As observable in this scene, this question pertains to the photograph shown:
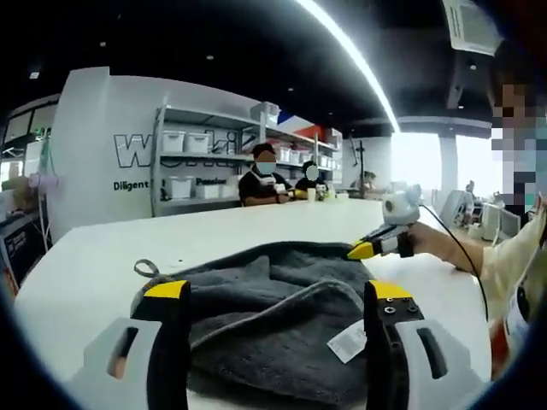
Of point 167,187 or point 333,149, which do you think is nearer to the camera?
point 167,187

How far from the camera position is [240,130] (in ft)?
9.957

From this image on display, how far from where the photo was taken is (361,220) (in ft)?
2.659

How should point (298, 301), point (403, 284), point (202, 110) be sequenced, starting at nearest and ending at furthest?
point (298, 301), point (403, 284), point (202, 110)

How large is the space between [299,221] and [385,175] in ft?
18.728

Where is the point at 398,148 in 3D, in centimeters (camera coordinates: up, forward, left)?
(184.4, 472.7, -399.3)

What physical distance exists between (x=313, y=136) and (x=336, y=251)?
5.032 meters

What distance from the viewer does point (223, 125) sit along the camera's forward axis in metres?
2.596

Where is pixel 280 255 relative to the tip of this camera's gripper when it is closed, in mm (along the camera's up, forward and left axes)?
(-37, 177, -10)

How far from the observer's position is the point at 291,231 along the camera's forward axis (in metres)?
0.642

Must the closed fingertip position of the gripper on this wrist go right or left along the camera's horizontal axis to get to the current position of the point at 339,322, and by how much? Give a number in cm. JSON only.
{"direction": "right", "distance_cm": 6.6}

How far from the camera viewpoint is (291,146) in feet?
13.613

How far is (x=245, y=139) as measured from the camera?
316.0 cm

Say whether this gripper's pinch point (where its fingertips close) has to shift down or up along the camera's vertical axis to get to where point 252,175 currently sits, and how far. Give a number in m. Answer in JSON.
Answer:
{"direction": "up", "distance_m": 0.327}

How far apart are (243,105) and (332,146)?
252.6 centimetres

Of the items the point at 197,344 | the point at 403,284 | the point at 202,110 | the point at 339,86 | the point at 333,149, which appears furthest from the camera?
the point at 333,149

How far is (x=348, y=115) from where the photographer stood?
4323mm

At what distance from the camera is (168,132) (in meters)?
1.647

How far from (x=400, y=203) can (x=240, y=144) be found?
3.118 meters

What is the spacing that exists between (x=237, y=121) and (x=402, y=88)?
11.387ft

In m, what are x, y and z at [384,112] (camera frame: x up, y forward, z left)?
(2.534, 3.853, -2.957)

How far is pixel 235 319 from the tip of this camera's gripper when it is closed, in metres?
0.063

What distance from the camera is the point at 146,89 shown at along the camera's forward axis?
1.728 meters

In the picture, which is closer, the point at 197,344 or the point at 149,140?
the point at 197,344

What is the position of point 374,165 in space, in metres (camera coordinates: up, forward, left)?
(1.344, 5.437, -3.356)

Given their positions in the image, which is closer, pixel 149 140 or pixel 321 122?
pixel 149 140

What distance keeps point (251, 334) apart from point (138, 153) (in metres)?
2.677
